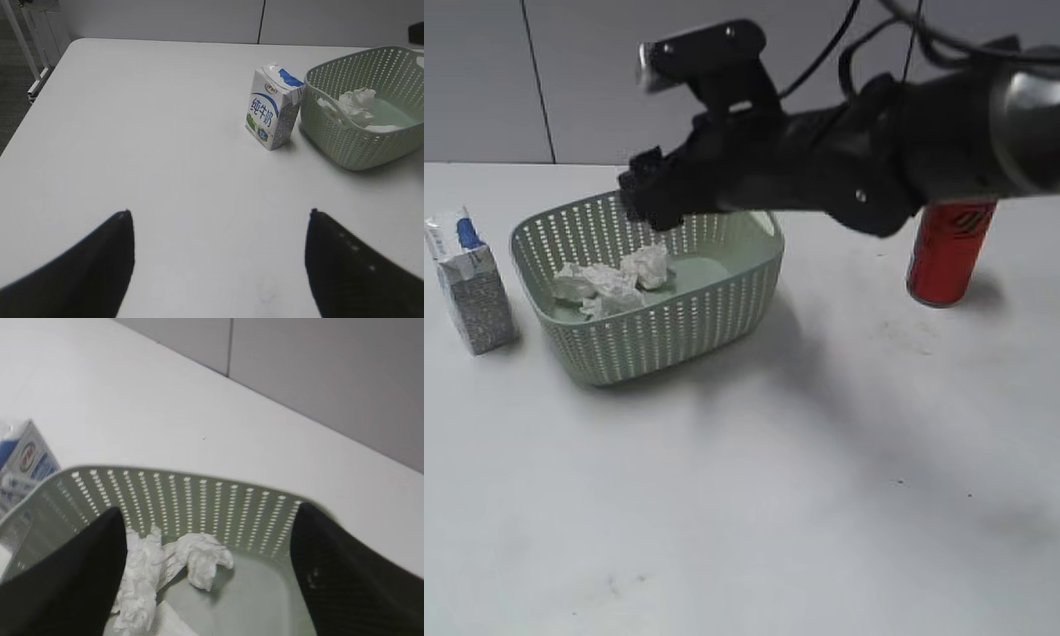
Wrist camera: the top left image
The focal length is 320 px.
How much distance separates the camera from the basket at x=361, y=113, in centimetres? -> It's 46.3 cm away.
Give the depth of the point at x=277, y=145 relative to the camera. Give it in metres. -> Approximately 0.465 m.
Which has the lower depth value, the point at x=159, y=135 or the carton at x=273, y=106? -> That would be the carton at x=273, y=106.
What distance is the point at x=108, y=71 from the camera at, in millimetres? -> Looks like 605 mm.
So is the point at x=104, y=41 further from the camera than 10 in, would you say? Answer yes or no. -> yes
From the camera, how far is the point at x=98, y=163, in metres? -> It's about 0.447 m away.
